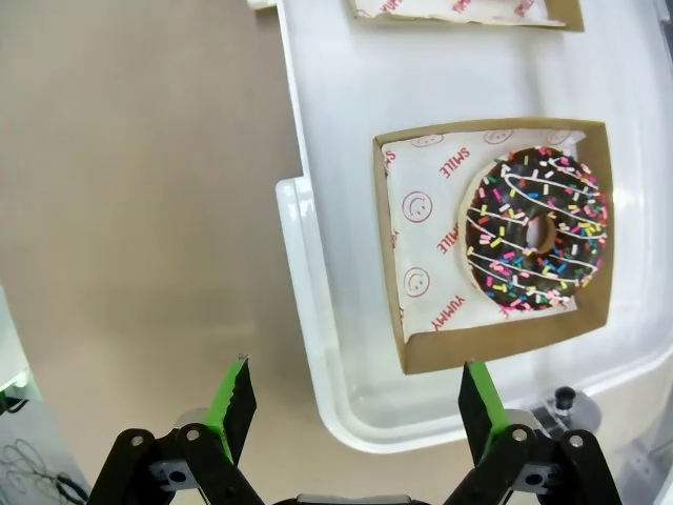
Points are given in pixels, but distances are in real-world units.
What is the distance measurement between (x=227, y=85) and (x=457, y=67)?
13.6cm

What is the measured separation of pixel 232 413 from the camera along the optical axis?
0.11 m

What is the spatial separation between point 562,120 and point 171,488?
0.788 feet

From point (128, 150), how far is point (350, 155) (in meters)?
0.14

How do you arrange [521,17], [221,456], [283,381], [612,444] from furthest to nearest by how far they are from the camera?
[612,444] → [283,381] → [521,17] → [221,456]

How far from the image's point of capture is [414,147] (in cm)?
20.5

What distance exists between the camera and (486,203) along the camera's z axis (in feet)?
0.60

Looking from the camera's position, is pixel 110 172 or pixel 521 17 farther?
pixel 110 172

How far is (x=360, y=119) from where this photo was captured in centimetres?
20.3

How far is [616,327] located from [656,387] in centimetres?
12.8

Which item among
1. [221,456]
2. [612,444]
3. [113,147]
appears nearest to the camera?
[221,456]

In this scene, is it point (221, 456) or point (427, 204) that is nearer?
point (221, 456)

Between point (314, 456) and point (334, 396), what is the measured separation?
0.08 metres

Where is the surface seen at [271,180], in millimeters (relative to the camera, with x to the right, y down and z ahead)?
(-38, -48, 218)

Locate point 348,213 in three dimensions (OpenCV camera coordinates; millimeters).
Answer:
(6, -27, 214)

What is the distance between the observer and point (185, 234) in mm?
224

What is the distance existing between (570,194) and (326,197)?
13.5 cm

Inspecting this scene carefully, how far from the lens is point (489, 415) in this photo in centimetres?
9.9

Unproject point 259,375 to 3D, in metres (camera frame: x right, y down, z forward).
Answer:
(-0.053, 0.077, 0.249)

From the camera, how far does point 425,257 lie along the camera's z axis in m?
0.22

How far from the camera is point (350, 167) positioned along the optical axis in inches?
8.20

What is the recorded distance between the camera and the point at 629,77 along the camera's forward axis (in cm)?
19.4

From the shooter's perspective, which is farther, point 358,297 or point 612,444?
point 612,444
